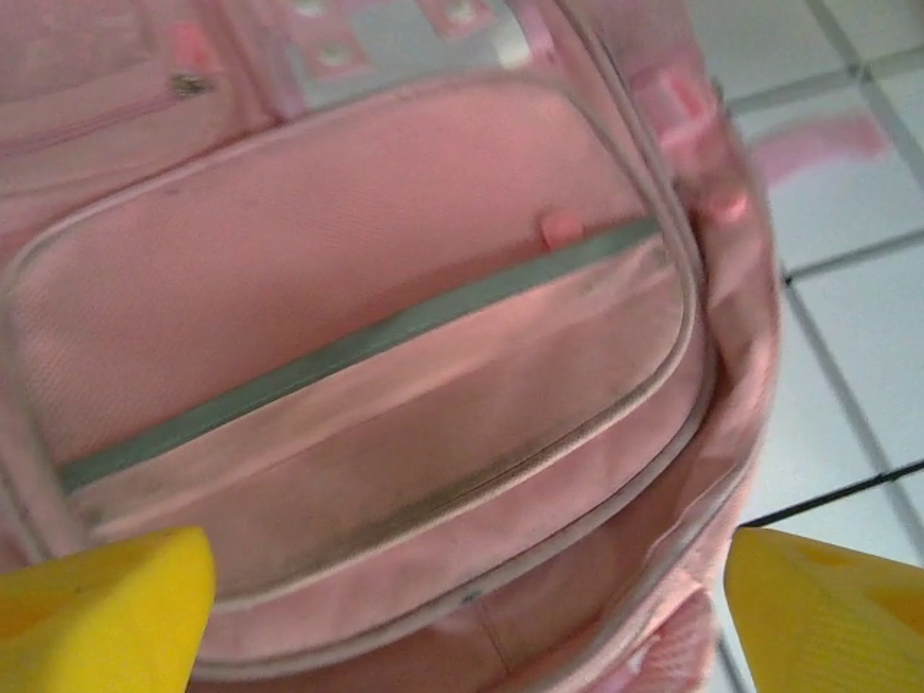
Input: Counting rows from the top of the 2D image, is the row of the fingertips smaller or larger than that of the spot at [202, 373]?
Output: larger
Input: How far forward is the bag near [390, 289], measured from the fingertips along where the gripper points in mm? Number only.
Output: 111
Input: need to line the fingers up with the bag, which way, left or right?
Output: left
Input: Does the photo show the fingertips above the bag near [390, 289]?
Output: no
